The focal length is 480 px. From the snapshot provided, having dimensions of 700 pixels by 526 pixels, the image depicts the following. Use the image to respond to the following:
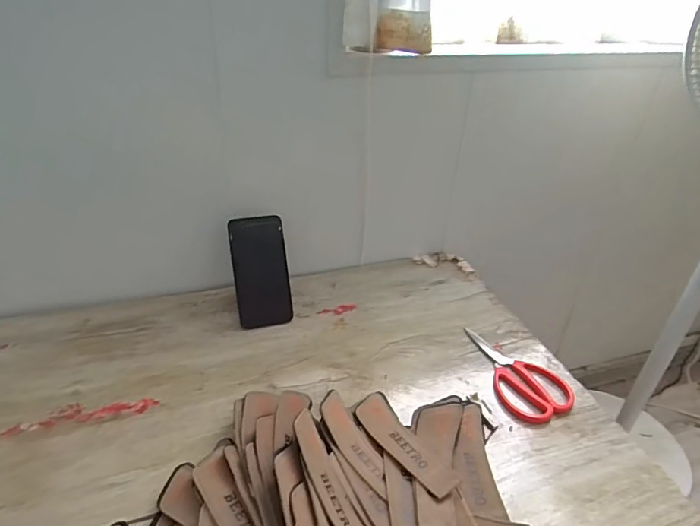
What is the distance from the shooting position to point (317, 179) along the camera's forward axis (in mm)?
784

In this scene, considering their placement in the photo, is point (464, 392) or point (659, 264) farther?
point (659, 264)

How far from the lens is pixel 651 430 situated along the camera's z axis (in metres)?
1.250

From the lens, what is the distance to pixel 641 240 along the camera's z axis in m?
1.225

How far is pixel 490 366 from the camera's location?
693 mm

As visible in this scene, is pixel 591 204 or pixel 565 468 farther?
pixel 591 204

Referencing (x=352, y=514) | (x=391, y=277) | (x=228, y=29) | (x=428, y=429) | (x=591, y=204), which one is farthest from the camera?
(x=591, y=204)

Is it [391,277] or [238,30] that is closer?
[238,30]

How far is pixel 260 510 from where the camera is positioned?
44.8 cm

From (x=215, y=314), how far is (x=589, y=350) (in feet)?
3.472

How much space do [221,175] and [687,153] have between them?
99.6cm

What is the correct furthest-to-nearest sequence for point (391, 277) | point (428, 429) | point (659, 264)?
point (659, 264), point (391, 277), point (428, 429)

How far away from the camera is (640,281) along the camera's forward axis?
1271 millimetres

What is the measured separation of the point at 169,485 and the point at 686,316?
999 millimetres

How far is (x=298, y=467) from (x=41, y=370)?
0.422m

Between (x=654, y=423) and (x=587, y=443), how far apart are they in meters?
0.857

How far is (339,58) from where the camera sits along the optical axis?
2.281ft

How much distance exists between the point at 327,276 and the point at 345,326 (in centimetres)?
13.3

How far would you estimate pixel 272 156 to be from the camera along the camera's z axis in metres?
0.751

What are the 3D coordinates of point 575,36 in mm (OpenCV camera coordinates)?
(445, -448, 941)

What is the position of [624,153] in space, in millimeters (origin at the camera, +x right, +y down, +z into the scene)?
(598, -237, 1037)

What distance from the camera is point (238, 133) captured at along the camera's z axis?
2.339ft

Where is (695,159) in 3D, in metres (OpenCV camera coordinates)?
(0.764, -0.229, 1.052)
